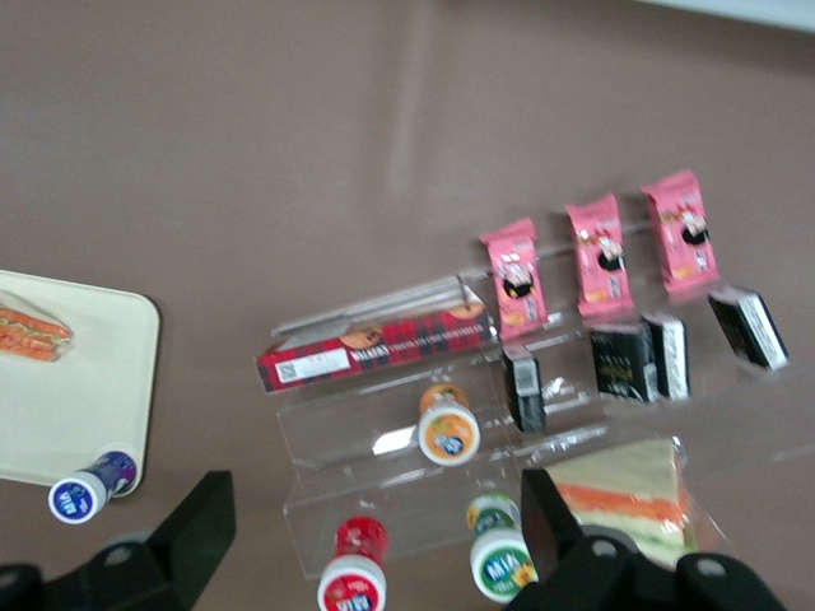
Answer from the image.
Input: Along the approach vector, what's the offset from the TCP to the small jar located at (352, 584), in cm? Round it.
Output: 21
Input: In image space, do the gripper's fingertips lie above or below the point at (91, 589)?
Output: above
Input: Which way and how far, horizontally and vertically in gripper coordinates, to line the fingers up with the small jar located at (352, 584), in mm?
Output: 41 left, then 201 down
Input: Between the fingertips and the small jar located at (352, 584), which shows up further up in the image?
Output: the fingertips
